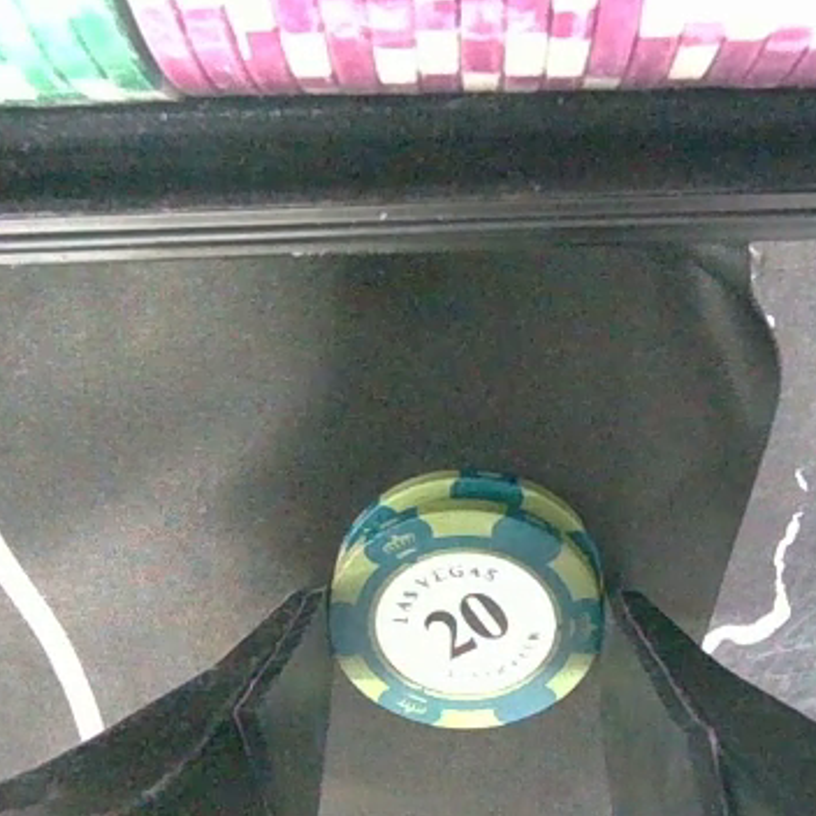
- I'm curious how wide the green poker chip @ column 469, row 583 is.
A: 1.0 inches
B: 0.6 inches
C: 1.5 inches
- C: 1.5 inches
